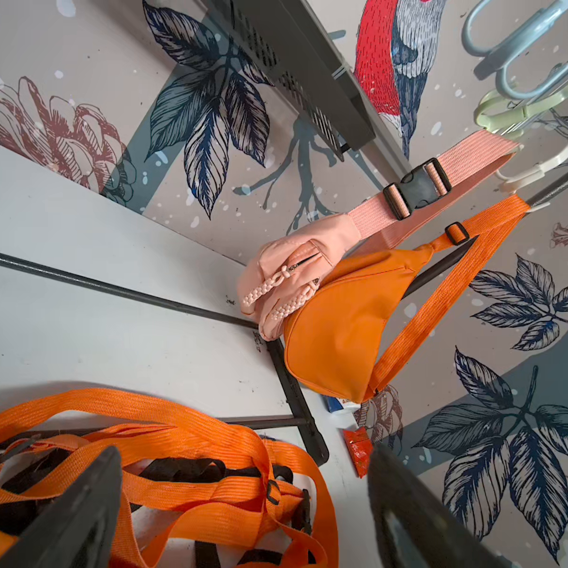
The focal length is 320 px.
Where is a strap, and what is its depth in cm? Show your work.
Position in the image: (467, 158)
Endpoints: (423, 164), (442, 196)
Span in pixels = √((442 − 423)² + (196 − 164)²) = 37 px
Actual span ≈ 4.3 cm
Distance = focal length × actual span / span in pixels = 320 × 4.3 / 37 = 37.2 cm
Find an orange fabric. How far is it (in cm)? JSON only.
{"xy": [334, 332], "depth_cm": 49.0}
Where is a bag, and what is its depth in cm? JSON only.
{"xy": [233, 510], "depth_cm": 35.2}
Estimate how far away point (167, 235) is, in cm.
65.0
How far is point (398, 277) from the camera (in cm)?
45.7
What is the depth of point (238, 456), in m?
0.417
